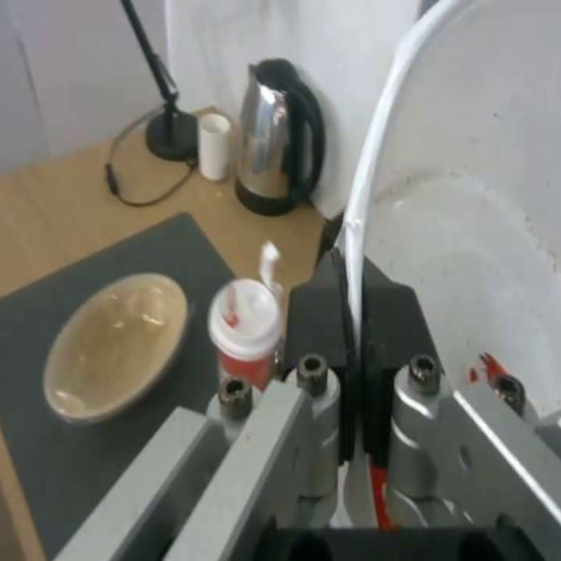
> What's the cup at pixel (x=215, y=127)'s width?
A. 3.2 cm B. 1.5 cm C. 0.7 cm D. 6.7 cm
D.
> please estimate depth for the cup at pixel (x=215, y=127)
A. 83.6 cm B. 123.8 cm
A.
